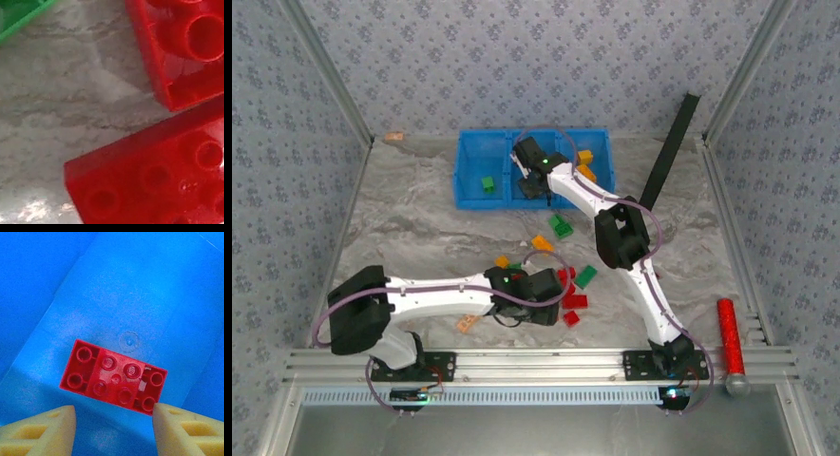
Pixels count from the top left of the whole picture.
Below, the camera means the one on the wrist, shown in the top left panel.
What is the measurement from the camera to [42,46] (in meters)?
0.128

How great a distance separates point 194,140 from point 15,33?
6.0 centimetres

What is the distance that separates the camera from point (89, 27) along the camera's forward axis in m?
0.129

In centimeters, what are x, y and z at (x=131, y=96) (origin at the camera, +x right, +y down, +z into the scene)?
(0.6, -0.5, 13.4)

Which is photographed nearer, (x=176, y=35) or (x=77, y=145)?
(x=176, y=35)

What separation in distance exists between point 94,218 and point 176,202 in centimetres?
2.4

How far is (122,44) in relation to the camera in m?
0.132

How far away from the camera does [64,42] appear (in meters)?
0.129

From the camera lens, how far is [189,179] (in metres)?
0.121

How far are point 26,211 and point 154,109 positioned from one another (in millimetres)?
52

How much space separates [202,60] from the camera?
4.43 inches

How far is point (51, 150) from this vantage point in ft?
0.442

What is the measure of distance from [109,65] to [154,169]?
1.38 inches

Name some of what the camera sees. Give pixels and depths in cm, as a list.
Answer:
- red lego (177, 177): 12.0 cm

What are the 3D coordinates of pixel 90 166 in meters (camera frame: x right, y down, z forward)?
(-0.006, 0.016, 0.122)

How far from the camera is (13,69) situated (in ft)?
0.423
